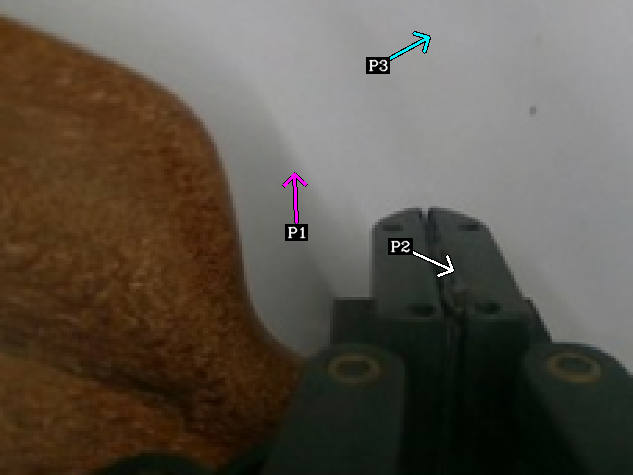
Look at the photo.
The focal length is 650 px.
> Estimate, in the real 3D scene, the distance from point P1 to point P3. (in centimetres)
approx 3.7 centimetres
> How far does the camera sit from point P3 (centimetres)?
Roughly 12.1 centimetres from the viewpoint.
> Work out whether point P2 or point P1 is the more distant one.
Farther: point P1
